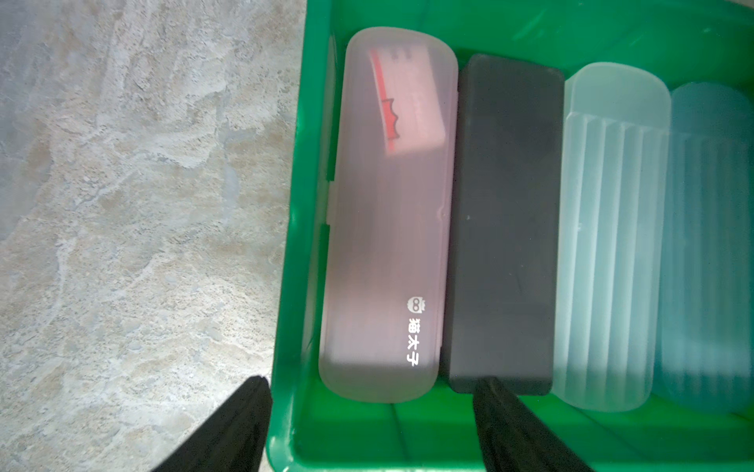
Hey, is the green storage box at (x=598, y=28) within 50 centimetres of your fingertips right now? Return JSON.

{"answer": true}

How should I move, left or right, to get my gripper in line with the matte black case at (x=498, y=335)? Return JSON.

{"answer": "right"}

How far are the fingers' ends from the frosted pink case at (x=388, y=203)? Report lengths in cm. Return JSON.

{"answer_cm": 9.6}

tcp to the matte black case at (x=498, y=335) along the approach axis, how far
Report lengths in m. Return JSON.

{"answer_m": 0.054}

